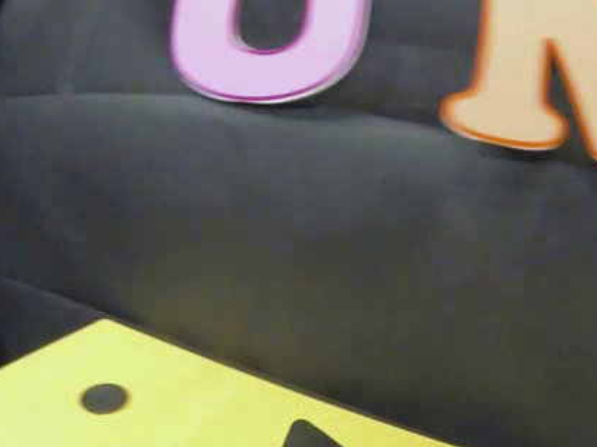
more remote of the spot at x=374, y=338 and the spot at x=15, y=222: spot at x=15, y=222
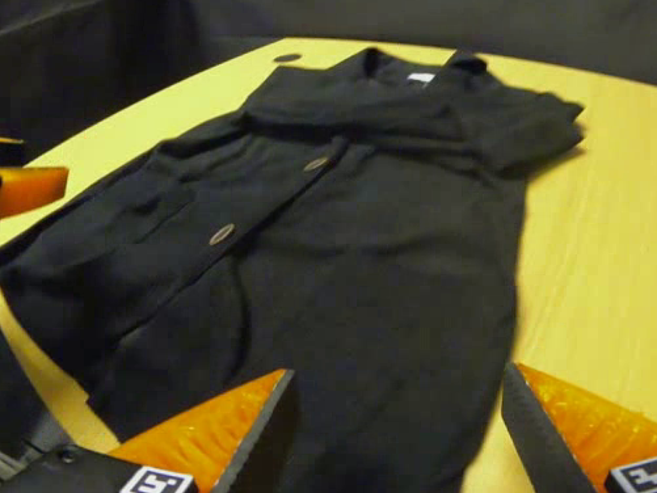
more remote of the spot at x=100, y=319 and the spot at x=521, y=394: spot at x=100, y=319
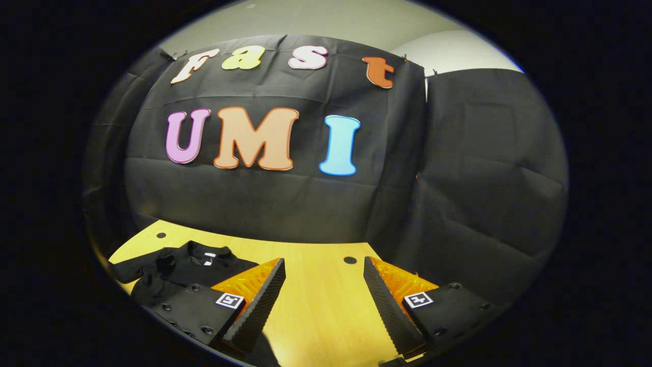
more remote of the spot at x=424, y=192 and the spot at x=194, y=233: spot at x=424, y=192
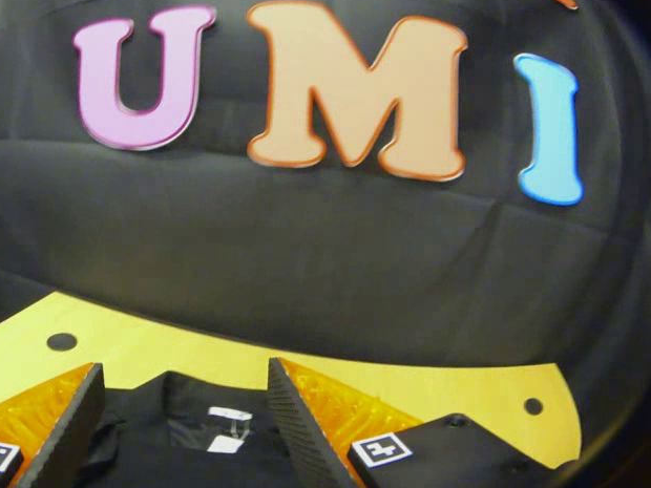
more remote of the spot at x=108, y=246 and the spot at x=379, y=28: spot at x=108, y=246
